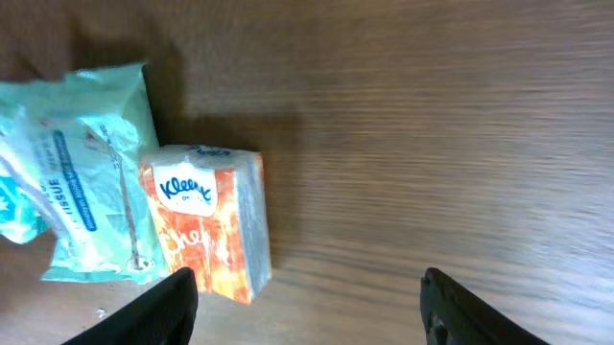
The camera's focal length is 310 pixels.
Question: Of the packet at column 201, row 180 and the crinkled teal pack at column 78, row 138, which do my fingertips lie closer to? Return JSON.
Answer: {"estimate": "packet"}

